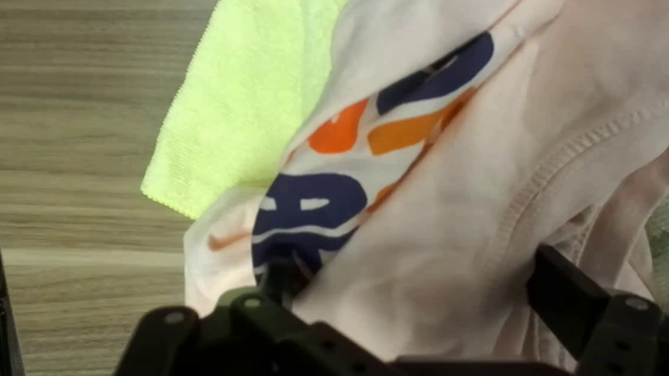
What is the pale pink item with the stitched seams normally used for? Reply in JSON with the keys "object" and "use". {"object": "garment", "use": "being worn as clothing"}
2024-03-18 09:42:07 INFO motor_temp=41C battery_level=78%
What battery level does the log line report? The battery level is 78%.
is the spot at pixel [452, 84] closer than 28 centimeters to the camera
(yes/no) yes
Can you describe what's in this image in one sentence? A crumpled pale pink garment with a dark blue and orange print lies partly over a bright yellow-green cloth on a wood-grain surface, with black gripper parts at the bottom edge.
